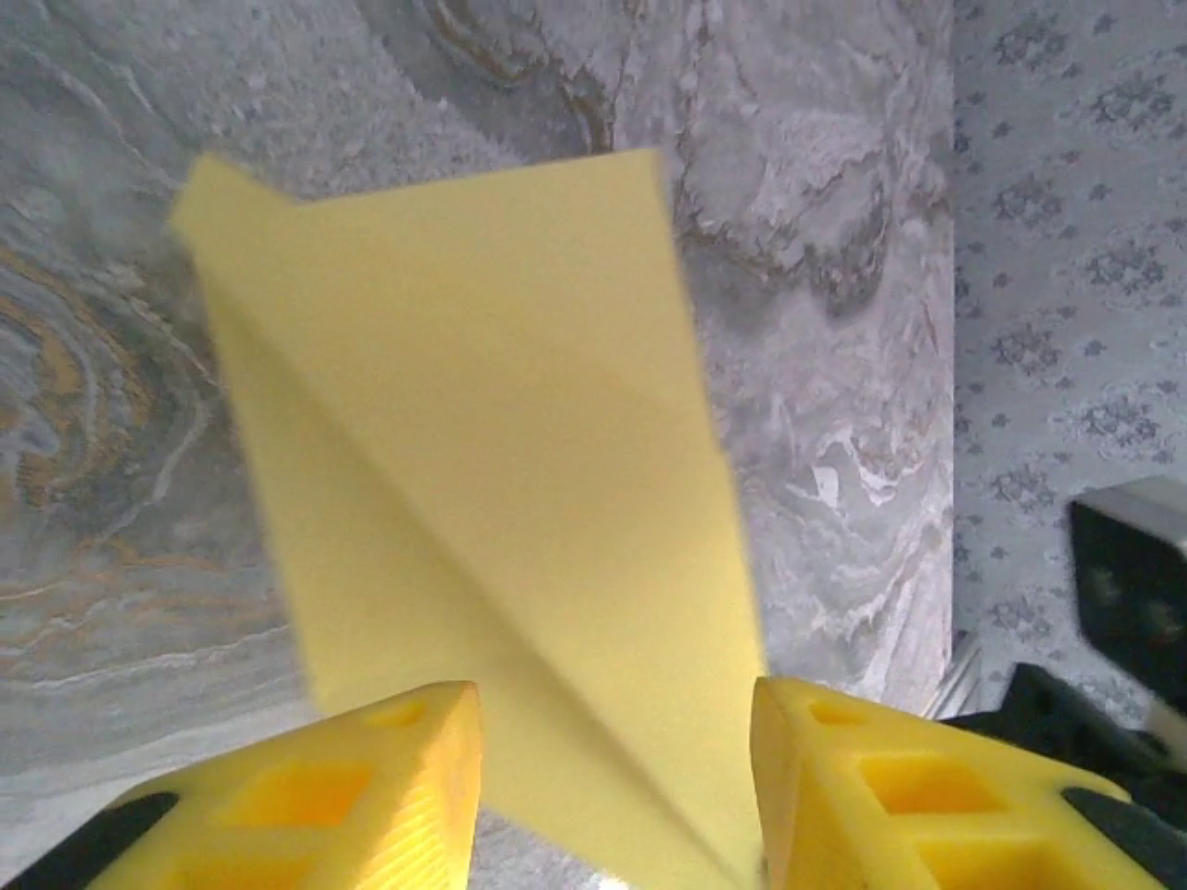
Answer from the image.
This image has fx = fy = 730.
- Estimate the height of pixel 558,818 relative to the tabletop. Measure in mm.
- 46 millimetres
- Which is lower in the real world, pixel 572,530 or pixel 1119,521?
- pixel 572,530
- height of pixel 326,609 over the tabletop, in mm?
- 20 millimetres
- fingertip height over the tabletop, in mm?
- 95 millimetres
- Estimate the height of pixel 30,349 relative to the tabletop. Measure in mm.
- 0 millimetres
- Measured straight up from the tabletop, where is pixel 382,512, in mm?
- 37 millimetres
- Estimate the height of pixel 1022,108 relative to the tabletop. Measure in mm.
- 25 millimetres
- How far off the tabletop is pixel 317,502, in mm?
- 26 millimetres
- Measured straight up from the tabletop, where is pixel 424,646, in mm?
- 35 millimetres
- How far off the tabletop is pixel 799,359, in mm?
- 0 millimetres
